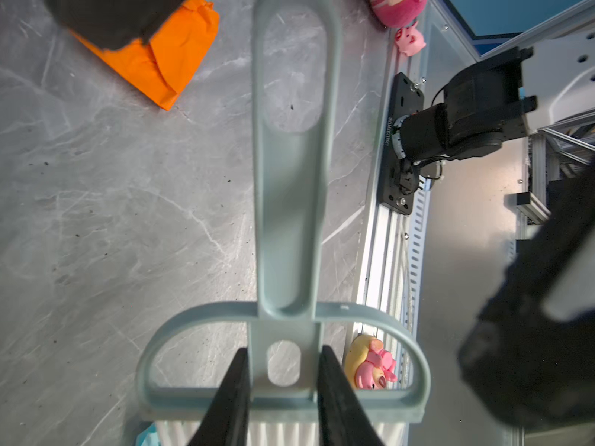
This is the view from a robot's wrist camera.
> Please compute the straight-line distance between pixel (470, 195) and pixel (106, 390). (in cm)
~60.6 centimetres
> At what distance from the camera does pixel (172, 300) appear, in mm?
Approximately 202 millimetres.
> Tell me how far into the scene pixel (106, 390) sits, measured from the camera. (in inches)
It's roughly 6.9 inches from the lens.
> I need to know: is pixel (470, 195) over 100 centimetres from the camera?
No
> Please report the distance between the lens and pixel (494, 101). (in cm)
About 26.0 centimetres.
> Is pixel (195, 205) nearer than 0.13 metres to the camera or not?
No
